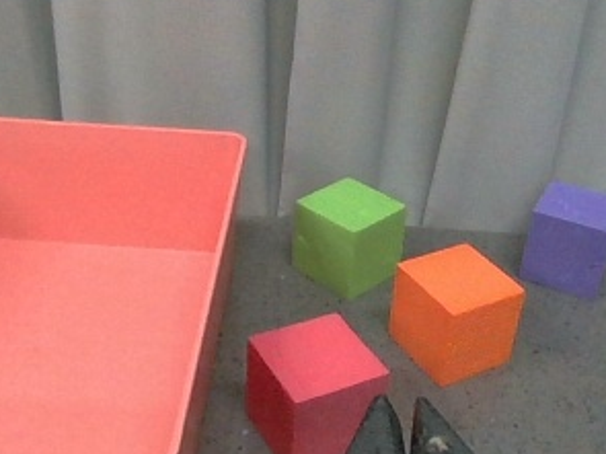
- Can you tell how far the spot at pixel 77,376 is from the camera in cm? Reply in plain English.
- In camera coordinates, the spot at pixel 77,376 has a depth of 51.6 centimeters.
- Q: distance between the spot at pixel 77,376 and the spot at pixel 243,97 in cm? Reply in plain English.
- The spot at pixel 77,376 and the spot at pixel 243,97 sit about 26.2 centimeters from each other.
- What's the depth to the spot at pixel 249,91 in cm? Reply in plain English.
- The camera is separated from the spot at pixel 249,91 by 65.6 centimeters.
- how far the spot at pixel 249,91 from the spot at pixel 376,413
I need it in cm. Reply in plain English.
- The spot at pixel 249,91 and the spot at pixel 376,413 are 57.9 centimeters apart.
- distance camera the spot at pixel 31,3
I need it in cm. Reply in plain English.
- Relative to the camera, the spot at pixel 31,3 sits at a depth of 64.7 centimeters.
